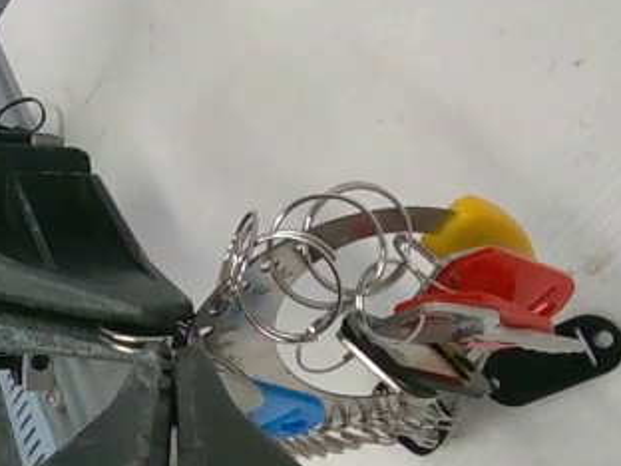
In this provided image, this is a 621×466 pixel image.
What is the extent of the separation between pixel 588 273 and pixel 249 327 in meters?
0.157

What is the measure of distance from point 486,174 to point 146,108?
24.8 centimetres

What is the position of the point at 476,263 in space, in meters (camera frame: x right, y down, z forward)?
(0.046, 0.009, 0.229)

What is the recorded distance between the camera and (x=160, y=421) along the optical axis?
10.0 cm

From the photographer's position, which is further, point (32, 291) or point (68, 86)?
point (68, 86)

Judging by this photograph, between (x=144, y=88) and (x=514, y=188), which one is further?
(x=144, y=88)

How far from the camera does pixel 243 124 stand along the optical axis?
0.433m

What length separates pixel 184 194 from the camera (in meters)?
0.448

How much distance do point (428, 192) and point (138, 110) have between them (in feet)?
0.761

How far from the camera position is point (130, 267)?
7.13 inches

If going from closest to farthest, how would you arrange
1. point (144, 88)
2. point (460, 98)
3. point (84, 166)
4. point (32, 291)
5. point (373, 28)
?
point (32, 291) → point (84, 166) → point (460, 98) → point (373, 28) → point (144, 88)

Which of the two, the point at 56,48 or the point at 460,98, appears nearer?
the point at 460,98

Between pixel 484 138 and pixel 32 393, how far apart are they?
1.085 ft

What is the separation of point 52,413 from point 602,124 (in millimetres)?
348

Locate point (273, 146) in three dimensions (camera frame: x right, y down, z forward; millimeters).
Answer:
(-20, -45, 413)

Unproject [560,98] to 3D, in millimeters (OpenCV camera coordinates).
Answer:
(95, -52, 321)

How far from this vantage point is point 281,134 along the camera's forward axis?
0.411m

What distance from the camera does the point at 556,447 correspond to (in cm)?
28.3

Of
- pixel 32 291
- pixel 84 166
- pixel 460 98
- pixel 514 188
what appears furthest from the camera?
pixel 460 98

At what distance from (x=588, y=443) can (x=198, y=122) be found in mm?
278

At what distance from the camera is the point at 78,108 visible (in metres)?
0.548

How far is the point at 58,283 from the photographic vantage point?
161 mm

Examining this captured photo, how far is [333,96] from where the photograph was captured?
0.396 meters
